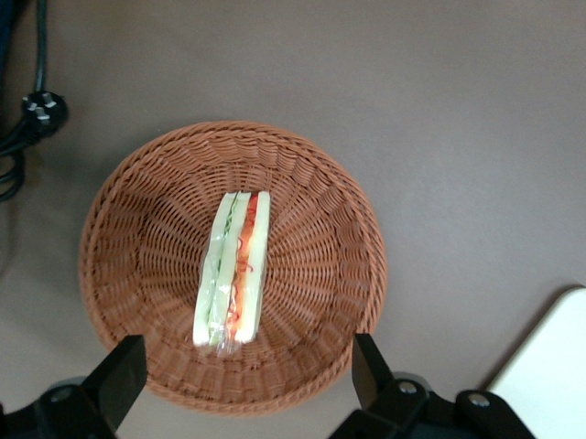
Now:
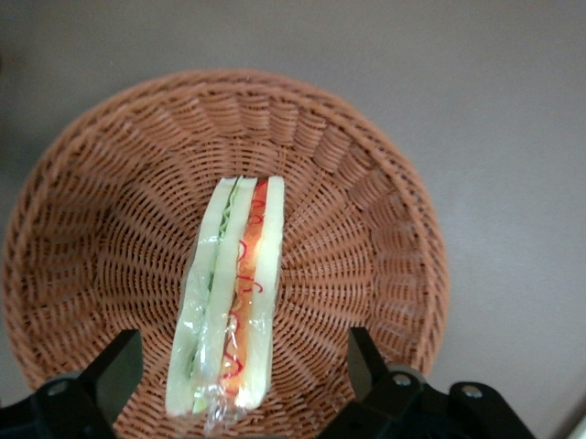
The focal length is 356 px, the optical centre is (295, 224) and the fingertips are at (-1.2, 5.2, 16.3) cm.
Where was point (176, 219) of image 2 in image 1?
[194, 222]
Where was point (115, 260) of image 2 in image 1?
[152, 252]
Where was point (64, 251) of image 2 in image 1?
[118, 246]
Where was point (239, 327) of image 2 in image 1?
[237, 293]
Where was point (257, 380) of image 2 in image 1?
[249, 324]
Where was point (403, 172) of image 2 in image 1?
[351, 188]
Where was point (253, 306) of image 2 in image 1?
[246, 280]
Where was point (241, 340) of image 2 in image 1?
[238, 301]
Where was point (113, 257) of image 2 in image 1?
[150, 250]
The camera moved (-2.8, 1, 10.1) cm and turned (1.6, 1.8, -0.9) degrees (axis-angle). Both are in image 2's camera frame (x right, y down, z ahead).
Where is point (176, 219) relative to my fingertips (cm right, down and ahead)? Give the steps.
In image 1: (194, 222)
Lens distortion: small
With the camera's turn undone = (194, 222) rotated by (-1.6, -1.8, 0.9) degrees = (182, 230)
Parallax in y = 230 - 219 = 11 px
Pixels from centre = 230 - 224 = 6 px
Depth = (focal length * move down - pixels from centre * move ahead) / parallax = (356 * 1 - 6 * 10.1) / 11 = (356 - 60.6) / 11 = 295.4 / 11 = 26.9 cm
Right of the camera = (x - centre x) * depth / focal length = (176 - 295) * 26.9 / 356 = -9.0 cm
Down from the camera = (y - centre y) * depth / focal length = (219 - 224) * 26.9 / 356 = -0.4 cm
From the fingertips = (right, down, depth) - fingertips = (-9.0, -0.4, 26.9) - (-1.2, 5.2, 16.3) = (-7.8, -5.6, 10.6) cm
Between the fingers? no
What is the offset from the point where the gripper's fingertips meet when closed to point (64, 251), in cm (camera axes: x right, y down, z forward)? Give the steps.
In image 1: (118, 246)
Lens distortion: small
With the camera's turn undone = (118, 246) rotated by (-1.6, -1.8, 0.9) degrees = (103, 254)
Parallax in x = 103 - 64 = 39 px
Pixels from centre = 103 - 295 = -192 px
Depth = (focal length * move right - pixels from centre * move ahead) / parallax = (356 * (-2.8) - (-192) * 10.1) / 39 = (-996.8 - (-1939.2)) / 39 = 942.4 / 39 = 24.2 cm
Right of the camera = (x - centre x) * depth / focal length = (64 - 295) * 24.2 / 356 = -15.7 cm
Down from the camera = (y - centre y) * depth / focal length = (251 - 224) * 24.2 / 356 = 1.8 cm
From the fingertips = (right, down, depth) - fingertips = (-15.7, 1.8, 24.2) - (-1.2, 5.2, 16.3) = (-14.5, -3.4, 7.9) cm
Between the fingers? no
